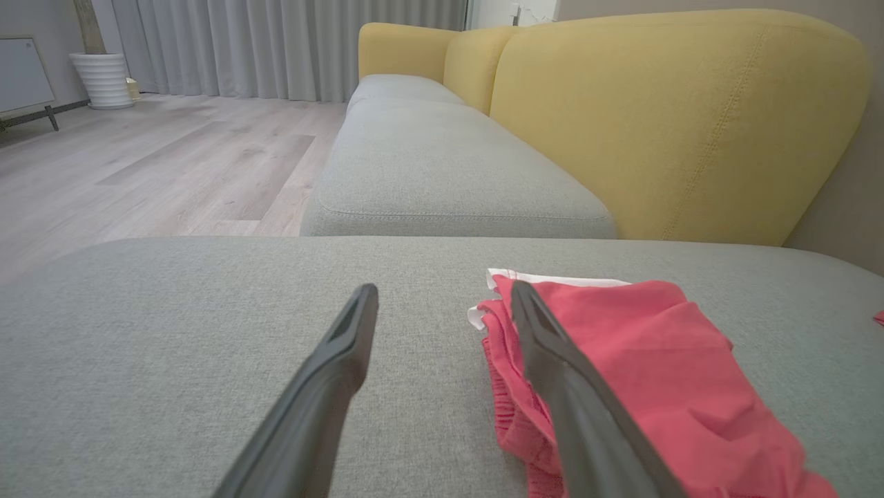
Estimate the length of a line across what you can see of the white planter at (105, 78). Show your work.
Physical size ≈ 27.7 cm
Edges: (84, 83), (125, 75)
Apparent size = sqrt((125 - 84)^2 + (83 - 75)^2) = 42 px
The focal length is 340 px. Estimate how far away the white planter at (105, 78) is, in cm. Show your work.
Depth = focal length * physical size / apparent size = 340 * 27.7 / 42 = 224.2 cm
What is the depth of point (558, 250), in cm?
38.5
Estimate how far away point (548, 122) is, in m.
0.95
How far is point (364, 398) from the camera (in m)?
0.20
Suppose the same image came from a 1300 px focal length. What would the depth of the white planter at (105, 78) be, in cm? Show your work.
Depth = focal length * physical size / apparent size = 1300 * 27.7 / 42 = 857.4 cm
